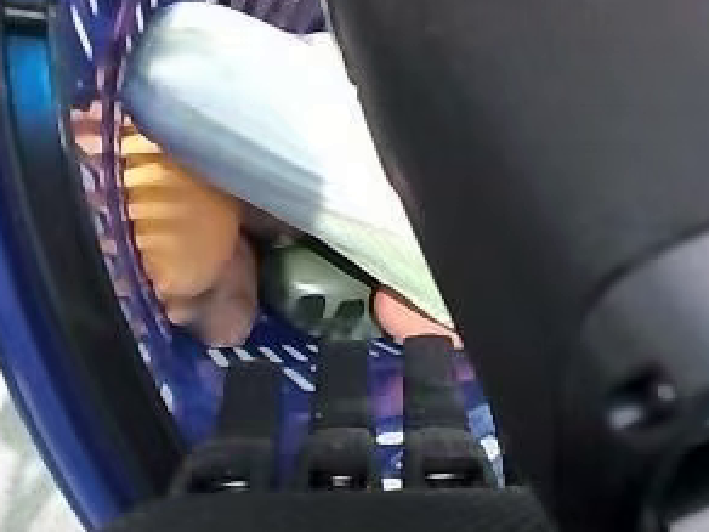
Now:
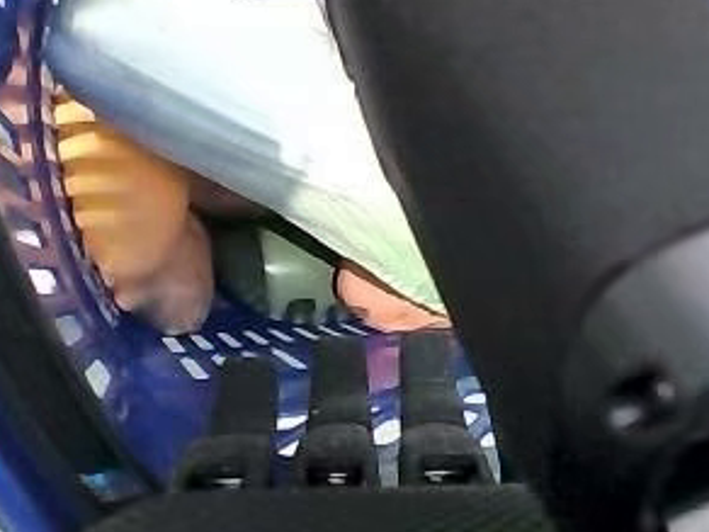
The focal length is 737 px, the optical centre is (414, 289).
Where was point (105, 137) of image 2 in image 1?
[167, 168]
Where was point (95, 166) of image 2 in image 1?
[157, 194]
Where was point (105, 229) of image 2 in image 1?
[163, 251]
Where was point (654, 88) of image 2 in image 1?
on the gripper
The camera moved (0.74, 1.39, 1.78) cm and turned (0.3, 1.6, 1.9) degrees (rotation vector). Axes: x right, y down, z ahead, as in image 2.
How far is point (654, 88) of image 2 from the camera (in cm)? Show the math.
Match in image 1: it moves with the camera, so can't triangulate
Depth ≈ 5.9 cm
